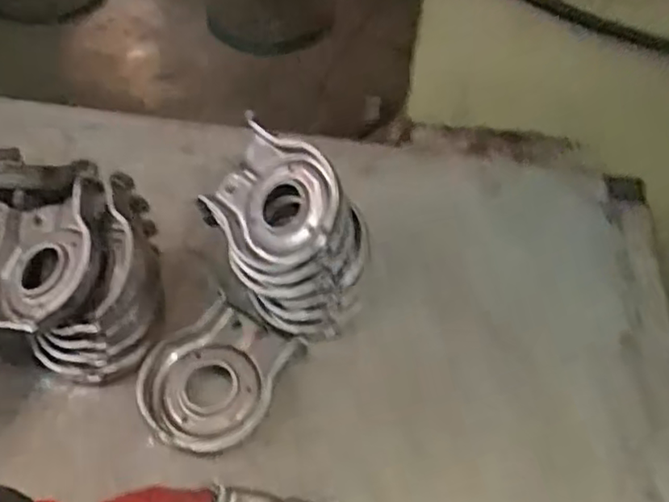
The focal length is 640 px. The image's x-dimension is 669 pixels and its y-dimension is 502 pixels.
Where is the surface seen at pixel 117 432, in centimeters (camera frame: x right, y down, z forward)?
(-16.6, 13.9, 48.7)

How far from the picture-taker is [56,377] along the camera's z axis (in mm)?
522

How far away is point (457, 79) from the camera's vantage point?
0.752m

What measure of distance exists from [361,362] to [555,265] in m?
0.208

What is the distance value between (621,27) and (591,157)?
0.191 m

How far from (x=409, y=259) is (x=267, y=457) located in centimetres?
22.6

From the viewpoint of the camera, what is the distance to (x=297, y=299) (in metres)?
0.522

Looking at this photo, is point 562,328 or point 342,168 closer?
point 562,328

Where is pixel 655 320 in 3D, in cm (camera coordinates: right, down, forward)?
(28.3, 6.1, 56.2)

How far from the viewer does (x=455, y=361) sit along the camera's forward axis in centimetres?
55.6

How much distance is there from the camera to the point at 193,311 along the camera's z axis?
571 mm

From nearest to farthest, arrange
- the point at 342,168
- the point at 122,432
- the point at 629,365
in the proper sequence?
the point at 122,432 < the point at 629,365 < the point at 342,168

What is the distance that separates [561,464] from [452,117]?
0.454 m

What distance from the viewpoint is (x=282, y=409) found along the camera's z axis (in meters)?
0.518

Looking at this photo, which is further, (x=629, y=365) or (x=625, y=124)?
(x=625, y=124)

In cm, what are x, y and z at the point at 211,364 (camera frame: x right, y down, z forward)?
(-10.2, 9.3, 52.5)

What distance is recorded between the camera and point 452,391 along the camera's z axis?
544 mm

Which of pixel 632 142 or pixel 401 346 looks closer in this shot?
pixel 401 346

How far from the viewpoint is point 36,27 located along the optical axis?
2371 mm

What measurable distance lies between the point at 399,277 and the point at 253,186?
0.161 metres

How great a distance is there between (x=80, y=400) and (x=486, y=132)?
0.523 meters

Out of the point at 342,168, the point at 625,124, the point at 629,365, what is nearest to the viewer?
the point at 629,365

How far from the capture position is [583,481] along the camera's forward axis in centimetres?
49.0
